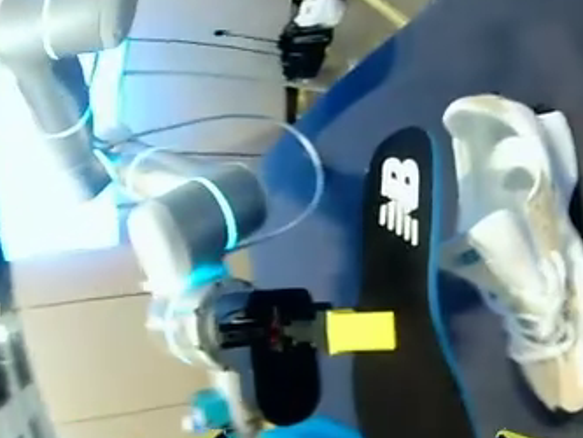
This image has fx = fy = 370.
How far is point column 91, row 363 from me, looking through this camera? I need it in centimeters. Close to 193.4 cm.
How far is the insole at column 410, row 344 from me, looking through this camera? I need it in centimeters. Close to 18.5 cm.
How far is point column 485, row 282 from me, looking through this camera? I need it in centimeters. Close to 22.9 cm.
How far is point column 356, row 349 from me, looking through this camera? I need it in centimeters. Close to 20.3 cm.
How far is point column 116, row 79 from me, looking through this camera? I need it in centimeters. Close to 141.6 cm.
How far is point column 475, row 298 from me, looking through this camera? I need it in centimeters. Close to 37.5 cm.
